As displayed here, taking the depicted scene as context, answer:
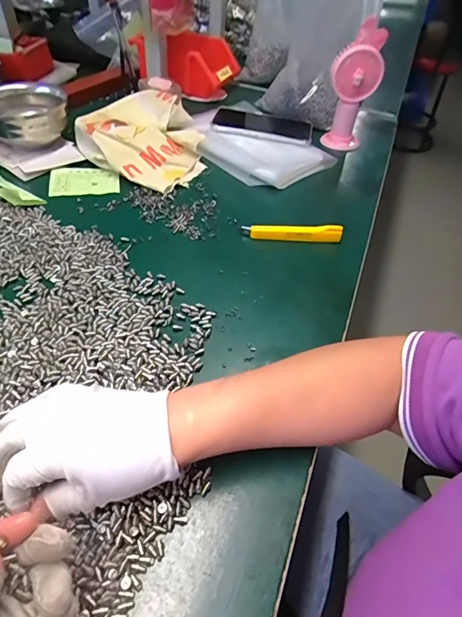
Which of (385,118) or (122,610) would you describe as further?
(385,118)

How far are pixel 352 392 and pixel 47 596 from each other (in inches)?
8.83

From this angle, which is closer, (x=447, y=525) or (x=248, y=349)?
(x=447, y=525)

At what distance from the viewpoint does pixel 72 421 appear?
0.902 ft

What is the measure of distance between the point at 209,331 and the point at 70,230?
9.16 inches

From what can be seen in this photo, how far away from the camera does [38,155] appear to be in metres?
0.611

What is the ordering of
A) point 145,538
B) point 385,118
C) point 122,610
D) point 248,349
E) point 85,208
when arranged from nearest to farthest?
point 122,610, point 145,538, point 248,349, point 85,208, point 385,118

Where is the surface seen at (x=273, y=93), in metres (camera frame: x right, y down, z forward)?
(0.080, -0.401, 0.744)

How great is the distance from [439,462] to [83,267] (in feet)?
1.291

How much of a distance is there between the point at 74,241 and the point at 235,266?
0.195 m

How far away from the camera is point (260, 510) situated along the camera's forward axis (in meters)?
0.292

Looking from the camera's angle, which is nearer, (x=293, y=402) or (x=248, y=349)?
(x=293, y=402)

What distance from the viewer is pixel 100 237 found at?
490 mm

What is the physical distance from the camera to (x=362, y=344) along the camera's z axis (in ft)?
1.133

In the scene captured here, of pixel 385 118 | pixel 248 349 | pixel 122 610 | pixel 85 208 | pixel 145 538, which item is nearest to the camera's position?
pixel 122 610

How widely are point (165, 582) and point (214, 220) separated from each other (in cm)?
39.7

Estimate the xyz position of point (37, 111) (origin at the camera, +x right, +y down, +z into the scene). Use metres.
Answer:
(-0.302, -0.307, 0.623)

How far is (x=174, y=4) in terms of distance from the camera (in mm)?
639

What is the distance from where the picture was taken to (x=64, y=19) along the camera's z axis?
115.0 centimetres

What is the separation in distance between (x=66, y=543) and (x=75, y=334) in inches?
8.11

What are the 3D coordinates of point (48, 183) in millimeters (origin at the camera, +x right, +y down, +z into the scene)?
(-256, -176, 562)

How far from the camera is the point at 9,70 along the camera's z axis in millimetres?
708

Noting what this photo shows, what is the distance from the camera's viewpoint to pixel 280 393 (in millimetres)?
299
